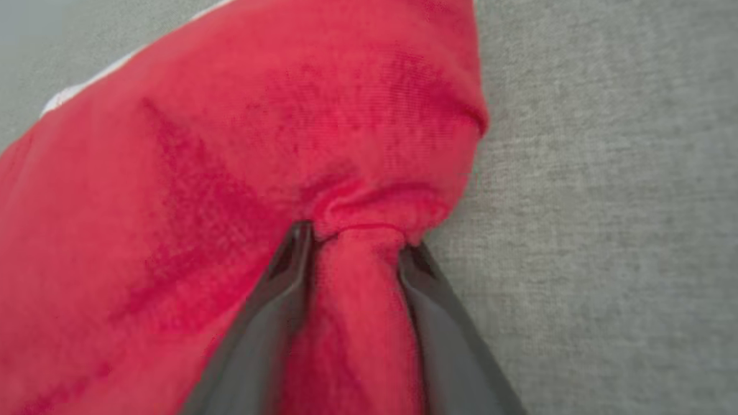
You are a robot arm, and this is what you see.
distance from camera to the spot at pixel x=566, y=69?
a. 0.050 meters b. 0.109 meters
b
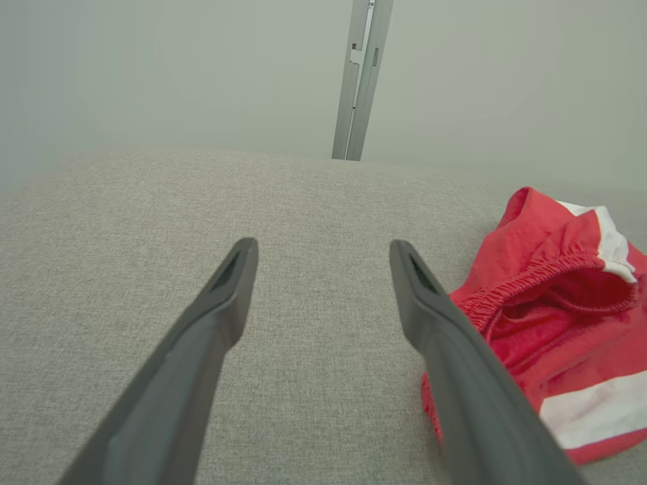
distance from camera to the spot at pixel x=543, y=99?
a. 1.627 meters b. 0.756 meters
b
